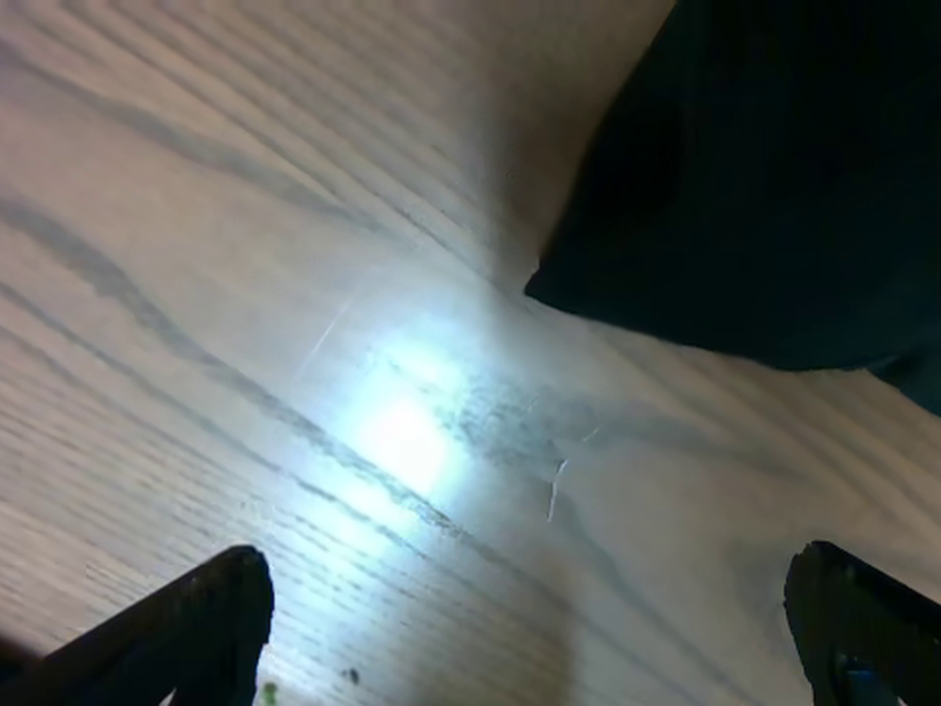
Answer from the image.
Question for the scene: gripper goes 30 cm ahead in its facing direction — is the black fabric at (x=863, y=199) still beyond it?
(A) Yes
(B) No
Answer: B
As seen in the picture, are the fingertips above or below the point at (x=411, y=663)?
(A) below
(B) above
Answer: B
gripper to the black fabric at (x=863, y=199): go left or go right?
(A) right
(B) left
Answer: A
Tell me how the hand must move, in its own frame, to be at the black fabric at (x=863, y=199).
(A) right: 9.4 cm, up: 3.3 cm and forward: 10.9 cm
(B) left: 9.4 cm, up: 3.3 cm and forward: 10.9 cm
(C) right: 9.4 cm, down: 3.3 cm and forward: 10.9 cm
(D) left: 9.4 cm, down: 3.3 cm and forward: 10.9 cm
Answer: A
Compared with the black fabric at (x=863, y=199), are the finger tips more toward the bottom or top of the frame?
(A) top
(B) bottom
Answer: B
